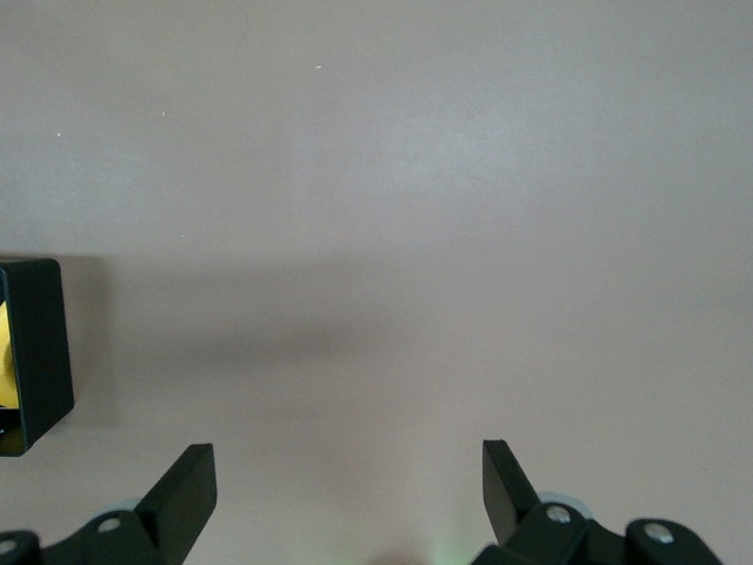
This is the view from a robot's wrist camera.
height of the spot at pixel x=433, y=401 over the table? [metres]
Its height is 0.000 meters.
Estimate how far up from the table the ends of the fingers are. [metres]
The tips are 0.449 meters up.
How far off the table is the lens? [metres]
The camera is at 0.598 meters.
